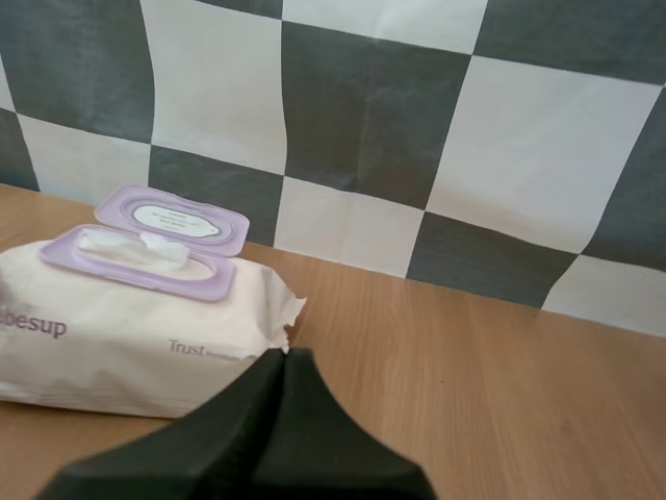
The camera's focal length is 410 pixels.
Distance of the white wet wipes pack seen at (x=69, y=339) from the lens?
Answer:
22.9 centimetres
